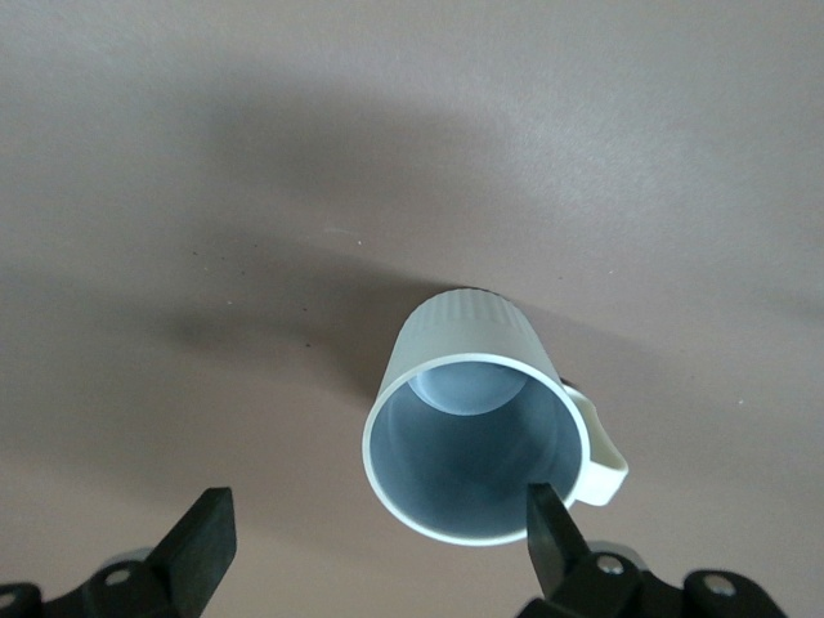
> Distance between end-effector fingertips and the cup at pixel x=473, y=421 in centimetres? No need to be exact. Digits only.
12
